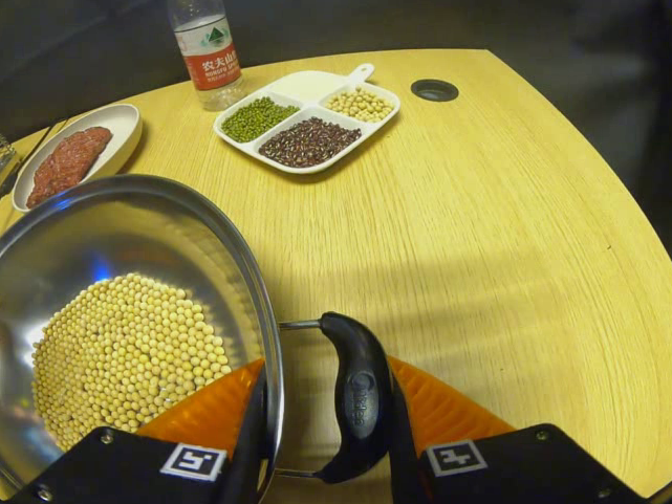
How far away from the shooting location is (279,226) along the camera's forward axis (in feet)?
0.786

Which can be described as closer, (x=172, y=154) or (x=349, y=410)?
(x=349, y=410)

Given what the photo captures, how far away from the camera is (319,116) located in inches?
11.69

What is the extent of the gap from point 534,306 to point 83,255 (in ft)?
1.048

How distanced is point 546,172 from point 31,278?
0.440 metres

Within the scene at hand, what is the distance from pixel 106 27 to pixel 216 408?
1.887 ft

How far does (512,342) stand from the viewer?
0.170 metres

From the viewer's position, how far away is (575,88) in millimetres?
382

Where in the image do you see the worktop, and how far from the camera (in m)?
(484,207), 0.227 m

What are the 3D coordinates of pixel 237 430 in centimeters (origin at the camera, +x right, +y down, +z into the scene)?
(-2.8, 6.2, 8.5)

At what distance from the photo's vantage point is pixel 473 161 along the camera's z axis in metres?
0.255

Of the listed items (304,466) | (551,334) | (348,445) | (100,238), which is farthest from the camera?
(100,238)

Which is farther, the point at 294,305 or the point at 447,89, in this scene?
the point at 447,89

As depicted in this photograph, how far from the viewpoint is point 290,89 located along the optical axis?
332mm

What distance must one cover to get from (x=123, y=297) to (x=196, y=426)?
17.0 cm

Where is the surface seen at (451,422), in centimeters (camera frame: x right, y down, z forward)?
(3.6, 6.1, 8.8)

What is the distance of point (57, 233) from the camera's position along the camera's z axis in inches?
7.54

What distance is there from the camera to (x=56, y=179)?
0.287m
